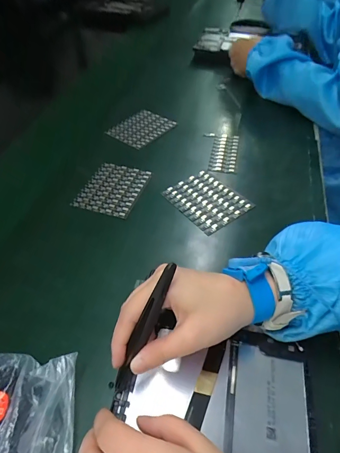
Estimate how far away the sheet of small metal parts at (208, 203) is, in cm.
43.6
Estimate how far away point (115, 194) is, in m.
0.45
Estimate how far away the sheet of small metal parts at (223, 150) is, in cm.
51.8
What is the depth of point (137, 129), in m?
0.55
